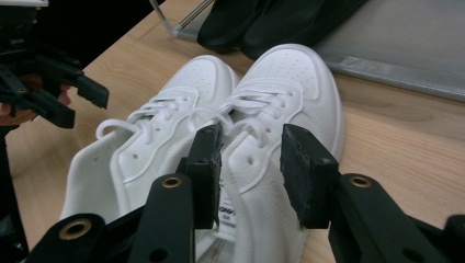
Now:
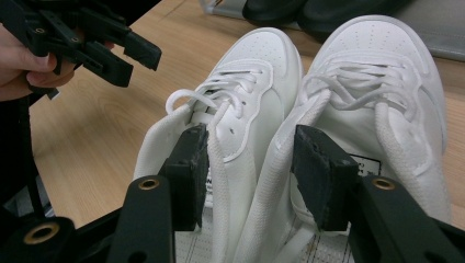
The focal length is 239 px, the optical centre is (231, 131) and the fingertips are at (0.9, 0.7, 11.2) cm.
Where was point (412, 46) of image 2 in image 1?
[313, 73]
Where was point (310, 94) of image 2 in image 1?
[199, 124]
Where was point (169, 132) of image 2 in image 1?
[95, 156]
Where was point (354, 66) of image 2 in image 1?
[252, 94]
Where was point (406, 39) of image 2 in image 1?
[309, 67]
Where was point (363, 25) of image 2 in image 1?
[279, 54]
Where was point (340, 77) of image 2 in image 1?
[235, 106]
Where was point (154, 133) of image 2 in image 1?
[78, 158]
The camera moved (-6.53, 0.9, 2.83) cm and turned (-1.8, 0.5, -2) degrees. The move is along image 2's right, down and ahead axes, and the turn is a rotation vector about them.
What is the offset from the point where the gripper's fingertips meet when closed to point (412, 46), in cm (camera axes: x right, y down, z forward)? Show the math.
Match in image 1: (313, 73)
Lens distortion: small
Without the rotation = (313, 73) rotated by (1.8, -0.5, 2) degrees = (313, 68)
Shift in x = 313 − 412 = -99 px
Pixels from centre = 313 − 231 = 82 px
Depth = (focal length × move right − pixels from centre × move ahead) ÷ shift = (239 × (-6.53) − 82 × 2.83) ÷ (-99) = (-1560.67 − 232.06) ÷ (-99) = -1792.73 ÷ (-99) = 18.1 cm
Right of the camera ≈ 13.9 cm
Down from the camera ≈ -6.5 cm
Offset = (right, down, depth) − fingertips = (13.9, -6.5, 18.1) − (0.9, 0.7, 11.2) = (13.0, -7.2, 6.9) cm
Between the fingers? no
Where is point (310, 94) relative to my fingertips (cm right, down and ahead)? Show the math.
Match in image 1: (199, 124)
Lens distortion: small
Without the rotation = (199, 124) rotated by (1.8, -0.5, 2) degrees = (197, 115)
Shift in x = 197 − 310 = -113 px
Pixels from centre = 197 − 231 = -34 px
Depth = (focal length × move right − pixels from centre × move ahead) ÷ shift = (239 × (-6.53) − (-34) × 2.83) ÷ (-113) = (-1560.67 − (-96.22)) ÷ (-113) = -1464.45 ÷ (-113) = 13.0 cm
Right of the camera = (x − centre x) × depth ÷ focal length = (310 − 231) × 13.0 ÷ 239 = 4.3 cm
Down from the camera = (y − centre y) × depth ÷ focal length = (94 − 131) × 13.0 ÷ 239 = -2.0 cm
Offset = (right, down, depth) − fingertips = (4.3, -2.0, 13.0) − (0.9, 0.7, 11.2) = (3.4, -2.7, 1.8) cm
Between the fingers? no
